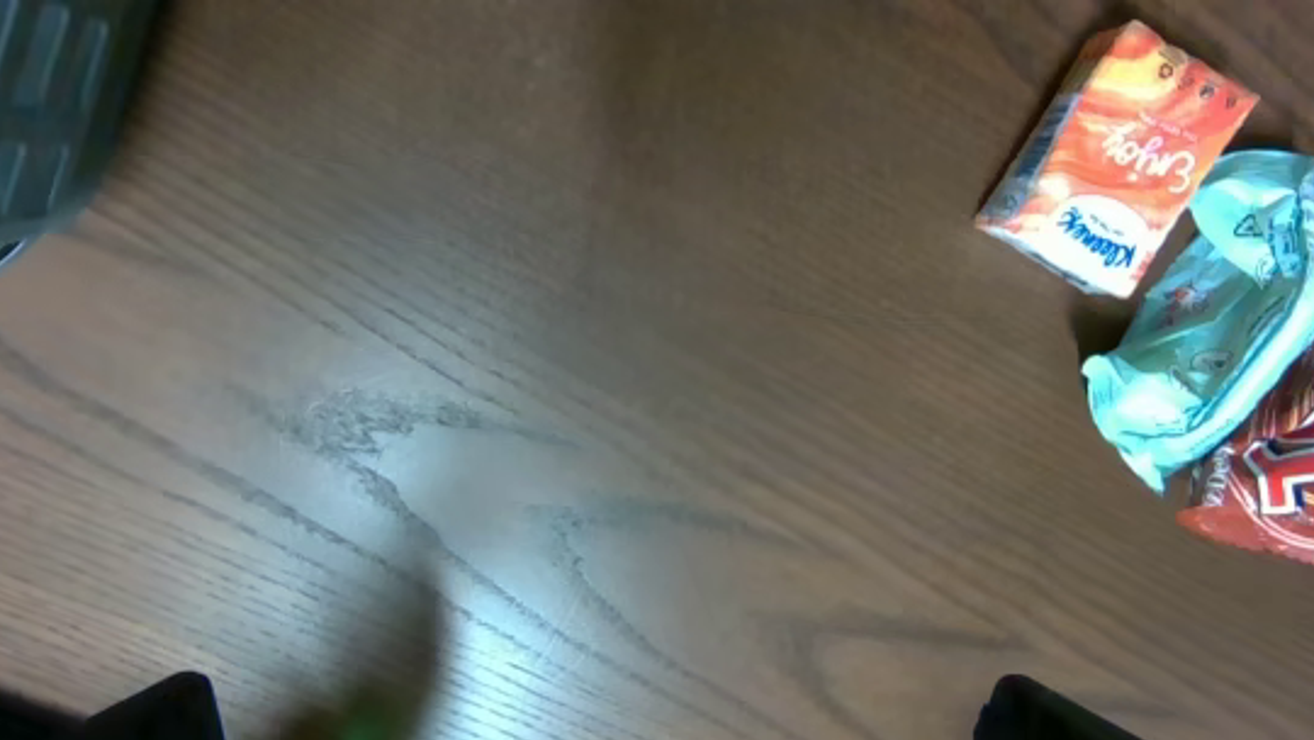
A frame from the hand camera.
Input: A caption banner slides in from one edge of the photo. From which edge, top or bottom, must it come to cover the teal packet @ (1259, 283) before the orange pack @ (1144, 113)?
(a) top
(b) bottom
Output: (b)
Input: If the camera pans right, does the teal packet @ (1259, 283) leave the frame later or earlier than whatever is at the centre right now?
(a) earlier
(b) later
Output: (b)
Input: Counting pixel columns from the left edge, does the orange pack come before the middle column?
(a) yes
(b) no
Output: (b)
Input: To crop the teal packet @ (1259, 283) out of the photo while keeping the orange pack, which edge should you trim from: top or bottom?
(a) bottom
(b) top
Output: (a)
